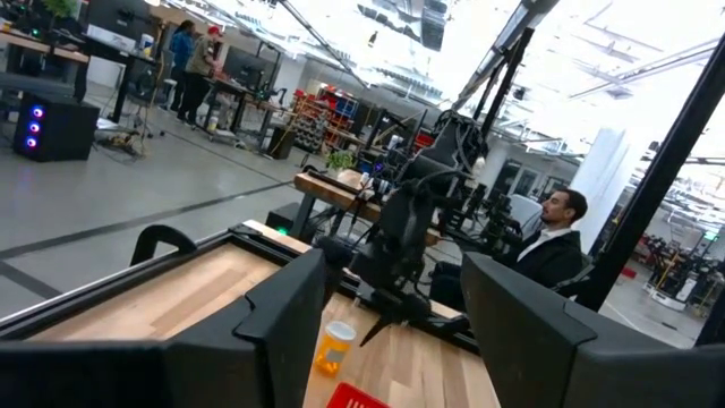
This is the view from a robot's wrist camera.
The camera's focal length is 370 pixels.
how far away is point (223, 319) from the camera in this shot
About 0.06 m.
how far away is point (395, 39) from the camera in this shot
About 4.91 m.
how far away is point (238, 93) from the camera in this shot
About 5.16 m.
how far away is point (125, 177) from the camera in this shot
About 3.34 m.
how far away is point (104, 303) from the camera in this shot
About 0.49 m.
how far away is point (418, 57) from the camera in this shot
About 4.89 m.
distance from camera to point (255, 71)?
About 5.14 m.
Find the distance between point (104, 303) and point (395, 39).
About 5.08 m.
